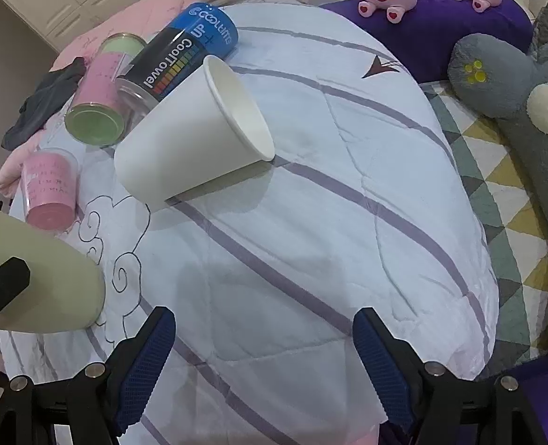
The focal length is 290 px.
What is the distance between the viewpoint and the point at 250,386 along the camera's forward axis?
0.13 metres

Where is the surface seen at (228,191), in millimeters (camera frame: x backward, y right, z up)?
(-182, -29, 20)

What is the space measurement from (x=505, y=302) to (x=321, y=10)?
49.2cm

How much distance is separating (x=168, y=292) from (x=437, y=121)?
0.21 m

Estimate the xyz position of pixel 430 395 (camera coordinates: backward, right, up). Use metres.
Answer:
(-0.061, 0.044, -0.047)

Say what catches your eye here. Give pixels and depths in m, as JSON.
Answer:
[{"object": "white paper cup", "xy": [192, 135], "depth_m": 0.141}, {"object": "striped quilt", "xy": [291, 221], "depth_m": 0.160}, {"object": "purple cushion", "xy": [436, 24], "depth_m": 0.397}, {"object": "small pink tub", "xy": [49, 187], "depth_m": 0.207}]

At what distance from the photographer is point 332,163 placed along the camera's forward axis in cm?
16.7

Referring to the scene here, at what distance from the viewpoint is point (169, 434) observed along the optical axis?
0.431ft

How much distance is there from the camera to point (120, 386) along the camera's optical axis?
0.198ft

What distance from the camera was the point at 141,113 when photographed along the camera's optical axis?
23.2 centimetres

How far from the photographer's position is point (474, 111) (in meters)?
0.48

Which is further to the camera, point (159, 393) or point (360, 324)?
point (159, 393)

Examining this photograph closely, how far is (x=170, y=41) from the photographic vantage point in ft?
0.64

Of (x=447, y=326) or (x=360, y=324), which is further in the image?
(x=447, y=326)

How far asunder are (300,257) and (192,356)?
83 millimetres

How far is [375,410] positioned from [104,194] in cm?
26.5

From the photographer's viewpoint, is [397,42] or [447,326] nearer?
[447,326]

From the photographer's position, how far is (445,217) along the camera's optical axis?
143mm
